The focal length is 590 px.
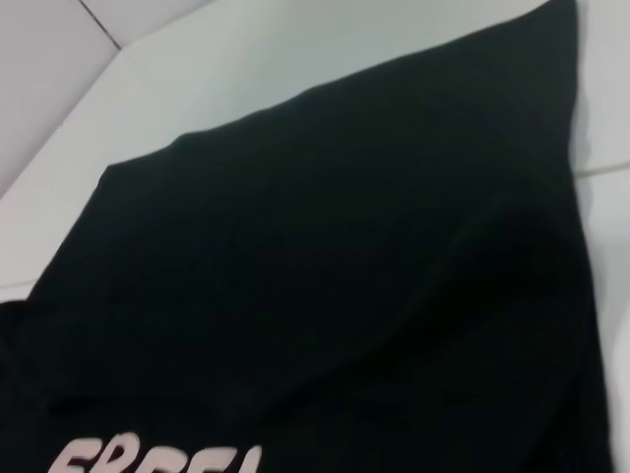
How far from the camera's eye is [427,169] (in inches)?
16.21

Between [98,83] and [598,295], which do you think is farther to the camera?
[98,83]

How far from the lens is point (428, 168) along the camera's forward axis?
0.413 meters

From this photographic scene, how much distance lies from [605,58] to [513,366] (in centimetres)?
24.0

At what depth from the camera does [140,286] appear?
506mm

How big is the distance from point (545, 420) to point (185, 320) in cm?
26.8

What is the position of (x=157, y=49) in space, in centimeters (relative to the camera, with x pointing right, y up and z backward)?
(-27.2, 31.7, -100.6)

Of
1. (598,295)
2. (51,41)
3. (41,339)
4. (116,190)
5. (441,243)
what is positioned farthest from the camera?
(51,41)

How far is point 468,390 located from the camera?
0.282 metres

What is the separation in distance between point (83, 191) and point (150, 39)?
44.3cm

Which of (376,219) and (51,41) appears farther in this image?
(51,41)

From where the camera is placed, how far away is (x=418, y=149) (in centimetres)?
43.3

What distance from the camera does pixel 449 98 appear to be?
457mm

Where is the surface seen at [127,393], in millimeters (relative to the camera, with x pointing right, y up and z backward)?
(-133, -106, -414)

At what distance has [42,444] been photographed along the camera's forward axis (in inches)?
16.62

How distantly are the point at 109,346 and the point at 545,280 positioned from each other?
32.8 cm

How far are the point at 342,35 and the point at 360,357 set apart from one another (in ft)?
1.419

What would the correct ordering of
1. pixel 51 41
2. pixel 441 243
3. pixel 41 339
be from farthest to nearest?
pixel 51 41 > pixel 41 339 > pixel 441 243

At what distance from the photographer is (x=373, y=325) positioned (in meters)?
0.339

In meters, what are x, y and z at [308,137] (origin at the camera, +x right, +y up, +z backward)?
(-0.011, 0.090, -0.531)

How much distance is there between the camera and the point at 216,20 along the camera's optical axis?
3.112 ft

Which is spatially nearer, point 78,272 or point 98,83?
point 78,272

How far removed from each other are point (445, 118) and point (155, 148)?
396 mm
